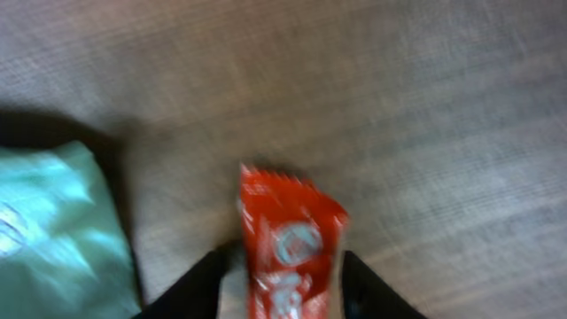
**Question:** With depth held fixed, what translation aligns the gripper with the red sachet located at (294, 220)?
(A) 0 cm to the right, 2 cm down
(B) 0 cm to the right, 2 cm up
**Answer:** (B) 0 cm to the right, 2 cm up

